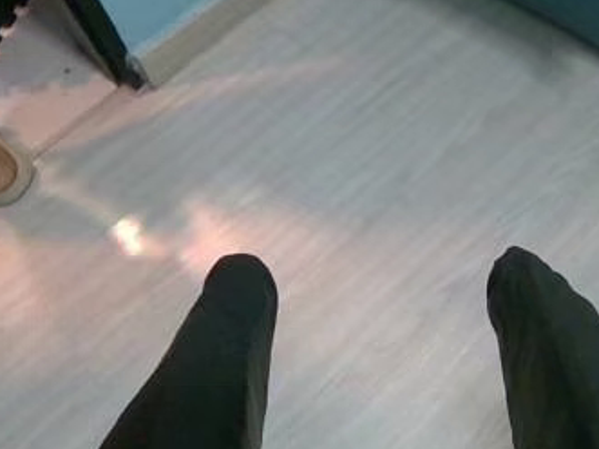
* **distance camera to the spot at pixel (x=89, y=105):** 105.6 centimetres.
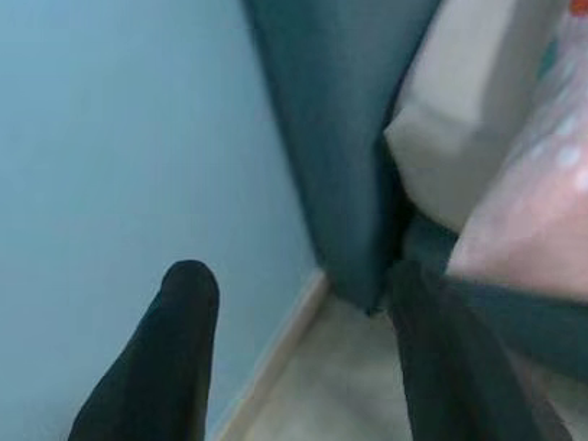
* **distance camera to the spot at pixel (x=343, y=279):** 78.7 centimetres.
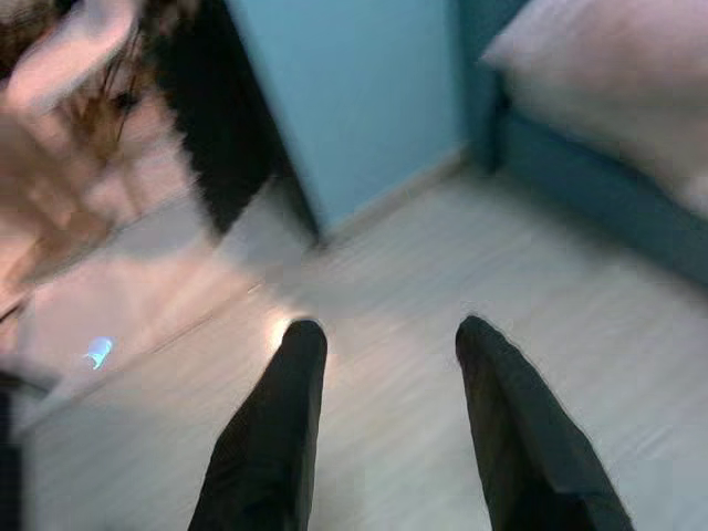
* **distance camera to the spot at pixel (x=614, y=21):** 53.5 centimetres.
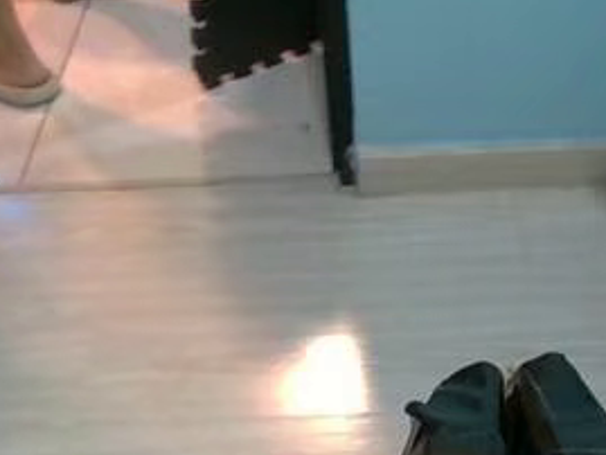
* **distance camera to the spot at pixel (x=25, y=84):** 132.6 centimetres.
